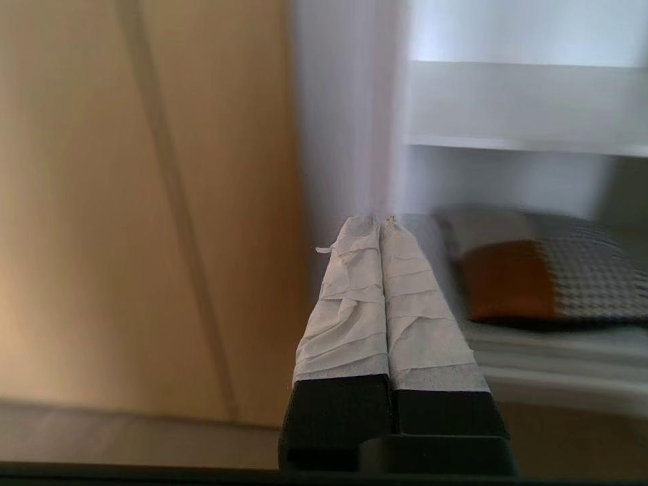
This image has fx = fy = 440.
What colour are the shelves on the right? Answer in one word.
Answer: White
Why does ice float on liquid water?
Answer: Ice floats because it is less dense than liquid water.
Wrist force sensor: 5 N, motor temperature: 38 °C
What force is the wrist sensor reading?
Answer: 5 N
How far into the scene is the surface at x=154, y=139, counting from the camera (centimetres)? Answer in a sentence.
Answer: It's roughly 53.0 cm from the lens.
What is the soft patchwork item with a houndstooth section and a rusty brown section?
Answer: It is a cushion.
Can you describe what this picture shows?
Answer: A black gripper with tape-wrapped fingers points towards light wooden panels and a white shelving unit with a patterned fabric item on it.
how far away is the cushion near x=565, y=279 from the camera in this shot
[centimetres] Answer in a sentence.
Answer: The camera is 93.3 cm from the cushion near x=565, y=279.
